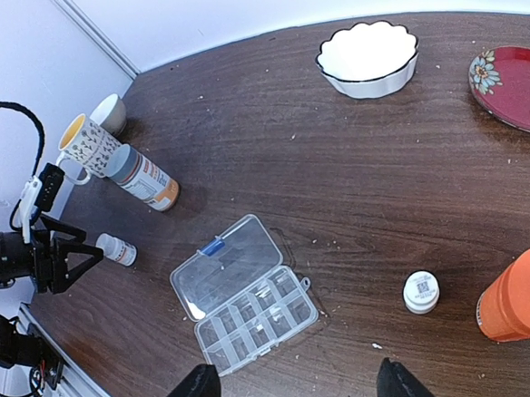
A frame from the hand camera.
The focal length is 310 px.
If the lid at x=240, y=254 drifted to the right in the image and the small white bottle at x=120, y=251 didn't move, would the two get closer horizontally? no
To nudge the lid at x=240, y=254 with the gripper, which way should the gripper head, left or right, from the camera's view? left
